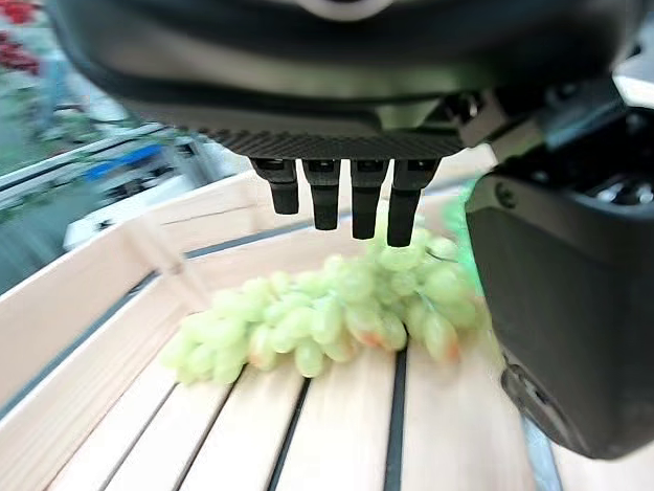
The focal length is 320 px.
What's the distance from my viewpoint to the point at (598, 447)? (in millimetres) 64 millimetres
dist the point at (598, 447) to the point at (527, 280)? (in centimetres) 4.0 centimetres
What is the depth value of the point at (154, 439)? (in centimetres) 23.2 centimetres
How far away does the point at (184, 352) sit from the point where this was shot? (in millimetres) 267 millimetres
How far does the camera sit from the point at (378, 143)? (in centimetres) 6.9 centimetres
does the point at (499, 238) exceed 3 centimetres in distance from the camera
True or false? true
